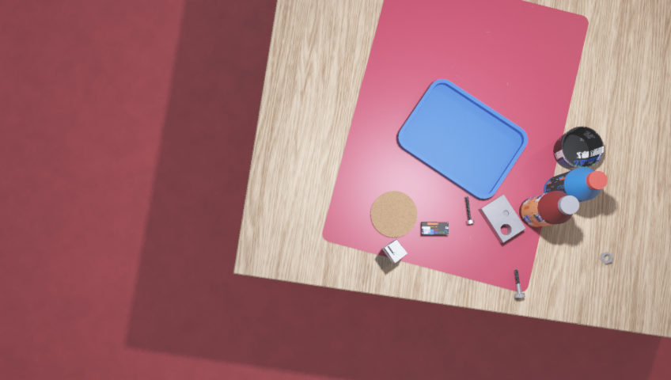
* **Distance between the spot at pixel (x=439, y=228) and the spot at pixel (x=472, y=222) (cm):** 6.4
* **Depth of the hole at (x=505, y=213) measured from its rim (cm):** 0.6
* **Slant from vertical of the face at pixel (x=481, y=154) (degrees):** 90
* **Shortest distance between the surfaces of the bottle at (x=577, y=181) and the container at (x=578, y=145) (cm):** 1.3
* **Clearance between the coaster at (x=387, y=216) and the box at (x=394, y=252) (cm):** 0.5
